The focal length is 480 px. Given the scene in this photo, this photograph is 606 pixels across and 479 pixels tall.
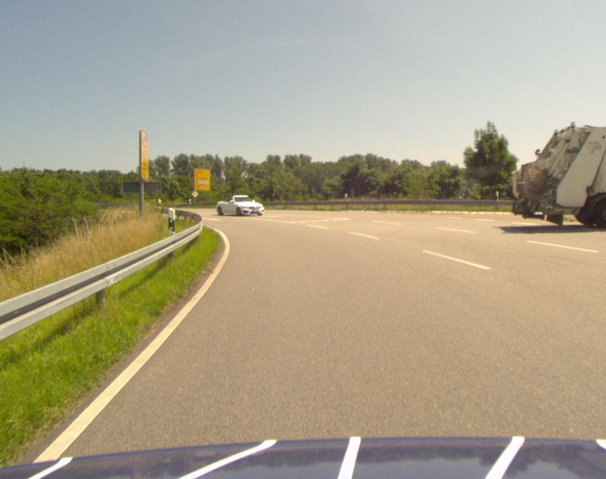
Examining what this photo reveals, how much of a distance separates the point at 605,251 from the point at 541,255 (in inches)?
64.2

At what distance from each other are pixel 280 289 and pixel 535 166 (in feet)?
37.1

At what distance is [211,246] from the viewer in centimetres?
1447

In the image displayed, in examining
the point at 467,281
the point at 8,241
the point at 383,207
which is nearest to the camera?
the point at 467,281

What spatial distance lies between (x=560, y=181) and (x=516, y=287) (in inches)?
376

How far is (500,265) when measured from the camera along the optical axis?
9.74 m

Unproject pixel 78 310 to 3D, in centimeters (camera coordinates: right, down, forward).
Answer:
(-245, 76, 577)

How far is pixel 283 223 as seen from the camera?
2621 cm

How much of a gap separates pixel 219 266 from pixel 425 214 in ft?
66.6

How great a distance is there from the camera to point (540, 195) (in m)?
15.5

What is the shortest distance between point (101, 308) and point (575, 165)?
1486 cm

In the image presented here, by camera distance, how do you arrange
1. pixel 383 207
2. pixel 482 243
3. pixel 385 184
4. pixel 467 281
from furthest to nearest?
pixel 385 184 → pixel 383 207 → pixel 482 243 → pixel 467 281

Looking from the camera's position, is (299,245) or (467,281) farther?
(299,245)

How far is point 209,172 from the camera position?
56420 millimetres

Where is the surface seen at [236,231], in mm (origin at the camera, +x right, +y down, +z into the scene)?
(-2859, -409, 22009)

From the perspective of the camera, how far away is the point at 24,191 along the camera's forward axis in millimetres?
23674

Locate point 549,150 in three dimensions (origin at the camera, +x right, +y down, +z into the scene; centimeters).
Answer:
(840, -298, 1532)

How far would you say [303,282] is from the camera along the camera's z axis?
9.16 meters

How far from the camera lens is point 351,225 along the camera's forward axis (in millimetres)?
22971

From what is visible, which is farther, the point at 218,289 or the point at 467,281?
the point at 218,289

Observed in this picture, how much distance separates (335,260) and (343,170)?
52.3m

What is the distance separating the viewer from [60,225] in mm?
22630

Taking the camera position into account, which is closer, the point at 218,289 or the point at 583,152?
the point at 218,289
